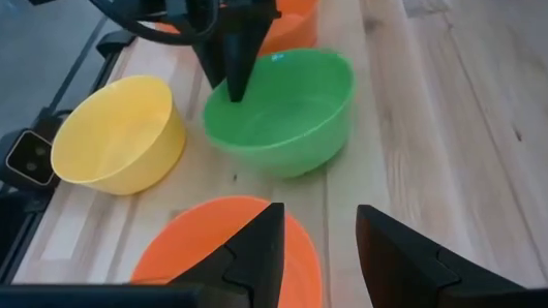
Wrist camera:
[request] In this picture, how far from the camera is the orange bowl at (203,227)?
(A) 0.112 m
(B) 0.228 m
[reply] B
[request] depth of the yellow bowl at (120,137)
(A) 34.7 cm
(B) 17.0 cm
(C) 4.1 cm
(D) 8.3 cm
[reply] A
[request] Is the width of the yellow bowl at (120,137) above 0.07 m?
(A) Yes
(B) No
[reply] A
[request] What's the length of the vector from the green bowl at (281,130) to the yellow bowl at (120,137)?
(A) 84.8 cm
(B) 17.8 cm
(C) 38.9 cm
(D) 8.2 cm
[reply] B
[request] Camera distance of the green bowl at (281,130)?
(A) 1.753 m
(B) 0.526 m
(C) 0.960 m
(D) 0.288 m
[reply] D
